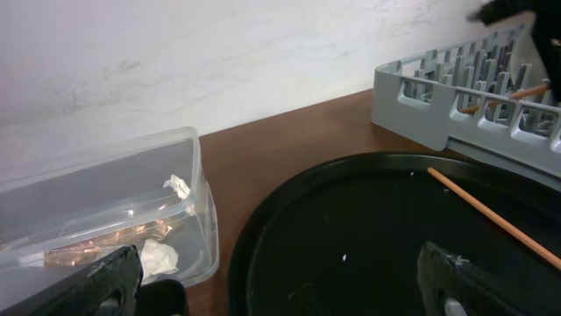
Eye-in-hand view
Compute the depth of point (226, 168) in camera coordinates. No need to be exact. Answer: Point (226, 168) sits about 19 in away.
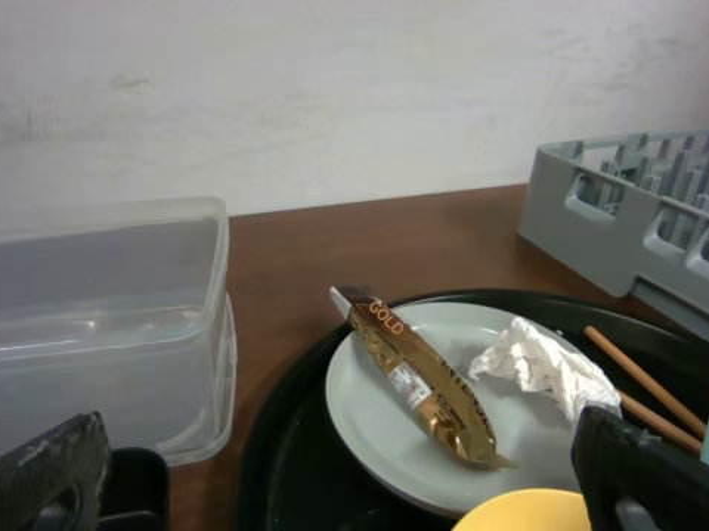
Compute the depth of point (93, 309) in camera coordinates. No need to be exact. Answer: Point (93, 309) sits about 16 in away.
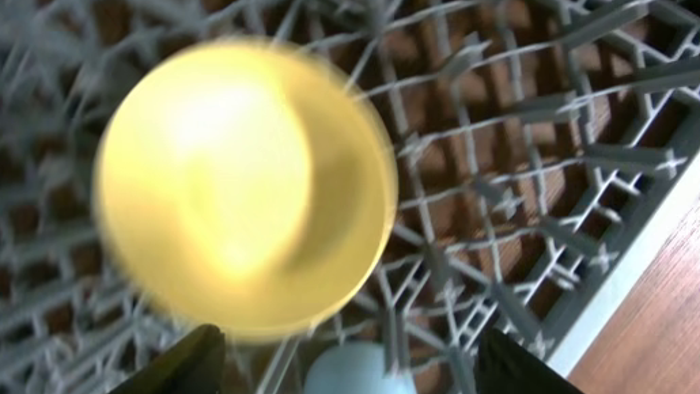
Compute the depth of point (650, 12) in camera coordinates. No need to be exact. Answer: Point (650, 12) sits about 11 in away.
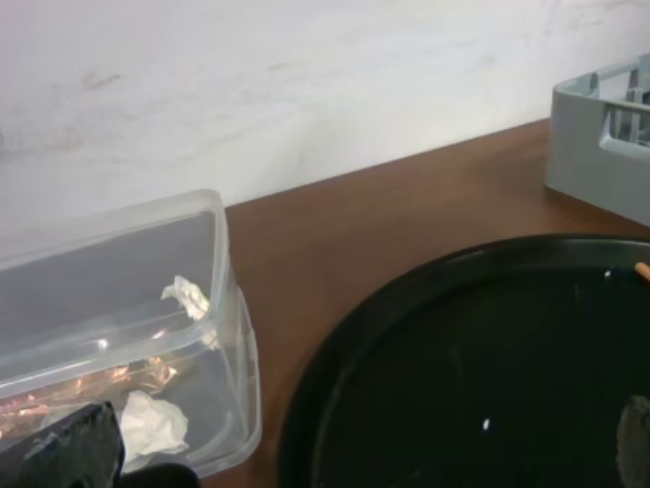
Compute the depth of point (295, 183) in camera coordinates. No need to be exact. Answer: Point (295, 183) sits about 25 in away.
